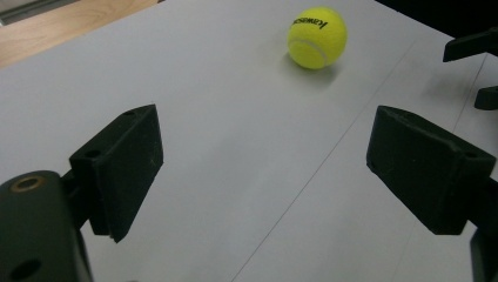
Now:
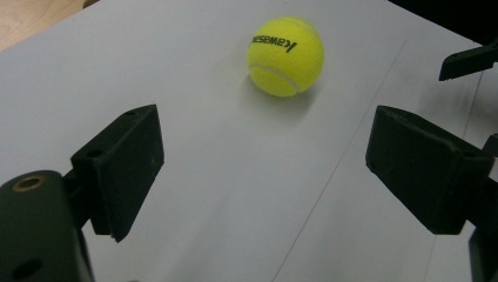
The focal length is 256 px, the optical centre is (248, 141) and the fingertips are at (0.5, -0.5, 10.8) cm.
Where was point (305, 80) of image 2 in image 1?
[332, 52]
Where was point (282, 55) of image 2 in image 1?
[316, 30]
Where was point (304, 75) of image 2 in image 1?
[332, 48]
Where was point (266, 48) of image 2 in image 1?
[304, 26]
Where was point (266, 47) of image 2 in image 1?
[304, 25]
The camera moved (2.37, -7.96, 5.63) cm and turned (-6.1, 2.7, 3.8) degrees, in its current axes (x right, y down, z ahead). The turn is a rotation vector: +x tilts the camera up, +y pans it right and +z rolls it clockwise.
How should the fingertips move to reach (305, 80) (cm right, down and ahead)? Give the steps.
Same point in image 1: (332, 52)
Lens distortion: small
Without the rotation = (332, 52) rotated by (6.1, -2.7, -3.8) degrees = (315, 16)
Disparity in y = 16 - 80 = -64 px
Pixels from centre = 16 - 141 = -125 px
Depth = (focal length × move down - pixels from centre × move ahead) / disparity = (256 × (-7.96) - (-125) × 5.63) / (-64) = (-2037.76 - (-703.75)) / (-64) = -1334.01 / (-64) = 20.8 cm
Right of the camera = (x - centre x) × depth / focal length = (305 - 248) × 20.8 / 256 = 4.6 cm
Down from the camera = (y - centre y) × depth / focal length = (80 - 141) × 20.8 / 256 = -5.0 cm
From the fingertips = (right, down, depth) - fingertips = (4.6, -5.0, 20.8) - (0.5, -0.5, 10.8) = (4.1, -4.5, 10.0) cm
Is that point where the fingertips would close? no
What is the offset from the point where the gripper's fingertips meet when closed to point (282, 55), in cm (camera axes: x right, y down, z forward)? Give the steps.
Same point in image 1: (316, 30)
Lens distortion: small
Without the rotation = (316, 30) rotated by (6.1, -2.7, -3.8) degrees = (298, -7)
Disparity in y = -7 - 55 = -62 px
Pixels from centre = -7 - 141 = -148 px
Depth = (focal length × move down - pixels from centre × move ahead) / disparity = (256 × (-7.96) - (-148) × 5.63) / (-62) = (-2037.76 - (-833.24)) / (-62) = -1204.52 / (-62) = 19.4 cm
Right of the camera = (x - centre x) × depth / focal length = (282 - 248) × 19.4 / 256 = 2.6 cm
Down from the camera = (y - centre y) × depth / focal length = (55 - 141) × 19.4 / 256 = -6.5 cm
From the fingertips = (right, down, depth) - fingertips = (2.6, -6.5, 19.4) - (0.5, -0.5, 10.8) = (2.1, -6.0, 8.6) cm
Is that point where the fingertips would close? no
